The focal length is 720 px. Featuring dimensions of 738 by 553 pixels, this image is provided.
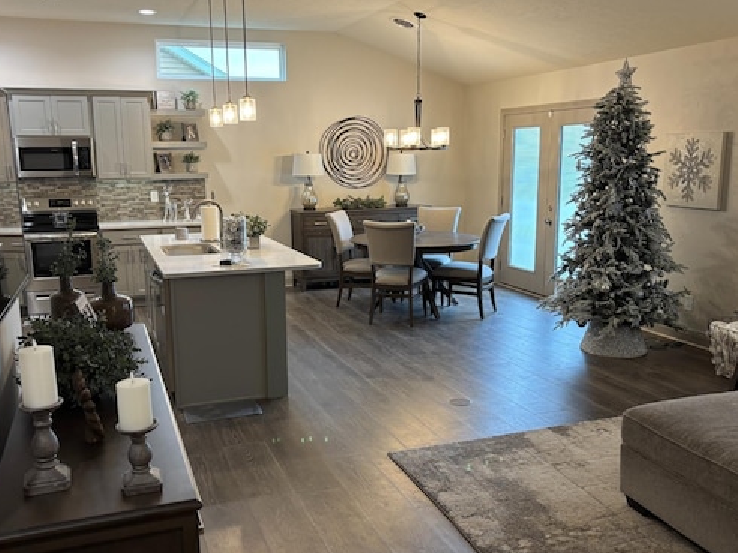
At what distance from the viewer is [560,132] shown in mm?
7378

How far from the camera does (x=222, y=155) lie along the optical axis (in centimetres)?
817

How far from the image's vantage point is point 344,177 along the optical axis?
8.72 metres

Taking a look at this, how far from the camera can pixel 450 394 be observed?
4.79 m

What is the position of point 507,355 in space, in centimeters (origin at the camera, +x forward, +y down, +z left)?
(572, 63, -110)

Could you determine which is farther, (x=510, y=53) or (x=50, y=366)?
(x=510, y=53)

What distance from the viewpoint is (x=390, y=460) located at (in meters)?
3.74

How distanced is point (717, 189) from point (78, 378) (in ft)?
16.3

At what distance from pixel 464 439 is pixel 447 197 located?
5648 mm

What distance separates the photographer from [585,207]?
18.3 ft

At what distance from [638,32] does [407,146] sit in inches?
88.7

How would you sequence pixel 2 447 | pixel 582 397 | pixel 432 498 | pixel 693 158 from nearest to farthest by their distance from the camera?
pixel 2 447 → pixel 432 498 → pixel 582 397 → pixel 693 158

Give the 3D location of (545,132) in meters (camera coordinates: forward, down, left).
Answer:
(7.62, -1.51, -1.85)

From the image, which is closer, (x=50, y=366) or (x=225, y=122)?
(x=50, y=366)

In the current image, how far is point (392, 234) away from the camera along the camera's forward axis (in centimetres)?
651

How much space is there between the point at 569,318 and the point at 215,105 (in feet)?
15.2

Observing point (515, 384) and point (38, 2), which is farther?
point (38, 2)

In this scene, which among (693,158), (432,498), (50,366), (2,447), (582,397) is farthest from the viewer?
(693,158)

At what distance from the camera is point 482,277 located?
276 inches

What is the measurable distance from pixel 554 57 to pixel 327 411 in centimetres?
437

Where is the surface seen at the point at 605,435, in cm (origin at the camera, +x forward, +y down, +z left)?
(405, 90, -133)

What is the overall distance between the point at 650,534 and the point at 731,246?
3182 millimetres

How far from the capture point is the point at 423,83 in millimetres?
8927
